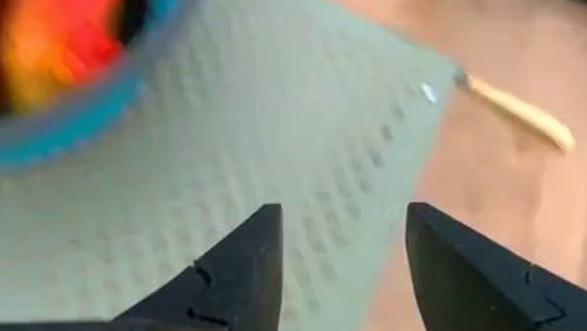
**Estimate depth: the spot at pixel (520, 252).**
about 16.1 inches

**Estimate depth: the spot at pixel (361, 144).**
about 9.8 inches

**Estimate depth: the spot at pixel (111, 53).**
about 7.3 inches

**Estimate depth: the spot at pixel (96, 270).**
about 8.2 inches

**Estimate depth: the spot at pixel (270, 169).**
about 9.3 inches

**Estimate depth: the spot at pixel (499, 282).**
about 2.7 inches

